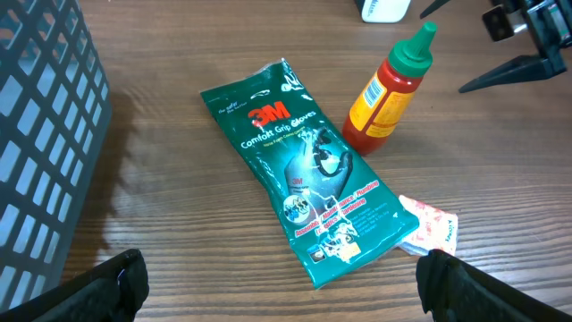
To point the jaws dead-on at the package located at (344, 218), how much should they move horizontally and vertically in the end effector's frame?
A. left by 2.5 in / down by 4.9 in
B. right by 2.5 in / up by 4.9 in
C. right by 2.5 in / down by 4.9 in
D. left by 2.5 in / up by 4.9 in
C.
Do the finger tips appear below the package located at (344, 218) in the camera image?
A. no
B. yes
B.
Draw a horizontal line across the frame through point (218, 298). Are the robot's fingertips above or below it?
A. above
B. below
A.
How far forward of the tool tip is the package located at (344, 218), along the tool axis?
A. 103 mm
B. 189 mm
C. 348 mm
B.
